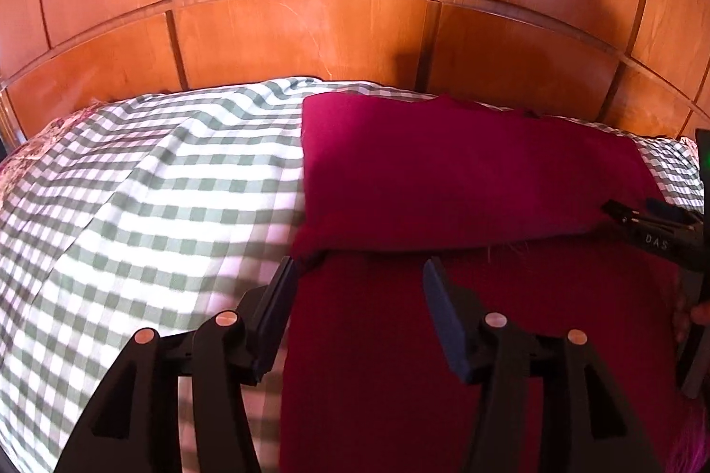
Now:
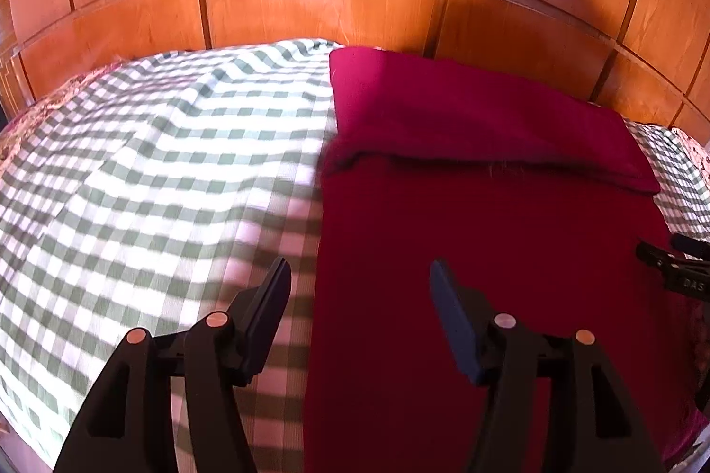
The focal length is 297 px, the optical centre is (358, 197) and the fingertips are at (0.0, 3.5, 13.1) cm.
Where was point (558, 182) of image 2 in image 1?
[566, 251]
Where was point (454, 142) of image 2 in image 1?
[444, 226]
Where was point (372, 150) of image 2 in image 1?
[343, 245]
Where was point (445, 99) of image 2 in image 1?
[435, 162]
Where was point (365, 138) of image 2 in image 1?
[335, 230]
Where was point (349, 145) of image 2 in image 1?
[317, 241]
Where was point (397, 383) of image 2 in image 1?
out of view
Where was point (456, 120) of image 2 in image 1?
[447, 192]
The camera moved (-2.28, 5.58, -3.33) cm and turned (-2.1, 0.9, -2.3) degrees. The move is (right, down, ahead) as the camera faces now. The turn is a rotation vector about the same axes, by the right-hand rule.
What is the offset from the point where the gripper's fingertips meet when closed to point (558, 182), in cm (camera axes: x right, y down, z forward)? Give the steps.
Match in image 1: (566, 251)
Lens distortion: too large to triangulate
Depth ≈ 22.5 cm
Right of the camera ≈ 18.2 cm
Down from the camera ≈ -1.4 cm
From the fingertips = (right, down, depth) − fingertips = (18.2, -1.4, 22.5) − (0.0, 3.5, 13.1) = (18.2, -4.9, 9.4) cm
If I closed now, would that point be between the fingertips? no
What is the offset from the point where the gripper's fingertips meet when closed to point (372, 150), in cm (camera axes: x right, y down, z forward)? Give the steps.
Match in image 1: (343, 245)
Lens distortion: small
Corrected for the turn = (343, 245) rotated by (2.1, -0.9, 2.3) degrees = (337, 233)
Disparity in y = 233 − 150 = 83 px
Pixels from centre = 233 − 197 = 36 px
Depth = (focal length × move down − pixels from centre × move ahead) / disparity = (297 × 5.58 − 36 × (-3.33)) / 83 = (1657.26 − (-119.88)) / 83 = 1777.14 / 83 = 21.4 cm
Right of the camera = (x − centre x) × depth / focal length = (372 − 358) × 21.4 / 297 = 1.0 cm
Down from the camera = (y − centre y) × depth / focal length = (150 − 197) × 21.4 / 297 = -3.4 cm
From the fingertips = (right, down, depth) − fingertips = (1.0, -3.4, 21.4) − (0.0, 3.5, 13.1) = (1.0, -6.9, 8.3) cm
If I closed now, would that point be between the fingertips? no
